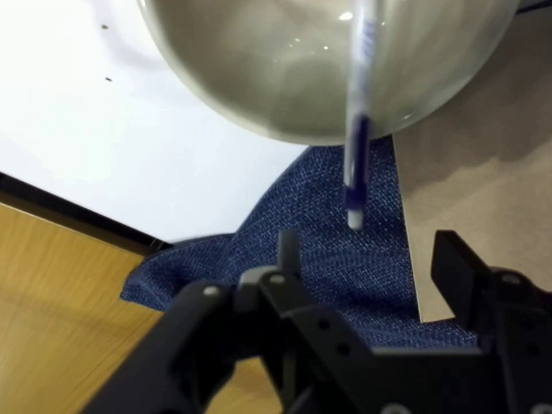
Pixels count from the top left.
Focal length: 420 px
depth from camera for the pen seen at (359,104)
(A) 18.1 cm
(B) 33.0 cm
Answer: A
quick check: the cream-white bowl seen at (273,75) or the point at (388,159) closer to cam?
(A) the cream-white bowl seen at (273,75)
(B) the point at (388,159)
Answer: A
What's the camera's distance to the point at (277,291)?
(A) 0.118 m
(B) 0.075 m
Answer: A
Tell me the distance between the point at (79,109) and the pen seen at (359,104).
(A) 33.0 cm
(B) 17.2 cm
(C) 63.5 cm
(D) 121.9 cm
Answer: B
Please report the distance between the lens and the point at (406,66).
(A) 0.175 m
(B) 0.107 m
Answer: A
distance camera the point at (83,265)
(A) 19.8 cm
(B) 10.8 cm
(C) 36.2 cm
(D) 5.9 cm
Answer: C
